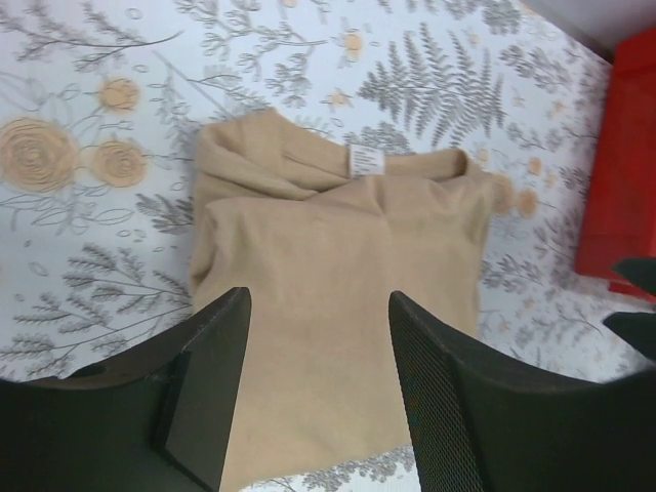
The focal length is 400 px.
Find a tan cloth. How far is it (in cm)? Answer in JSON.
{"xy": [320, 243], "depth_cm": 23.6}
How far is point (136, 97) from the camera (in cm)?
23.3
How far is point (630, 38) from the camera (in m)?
0.417
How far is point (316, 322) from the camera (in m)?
0.247
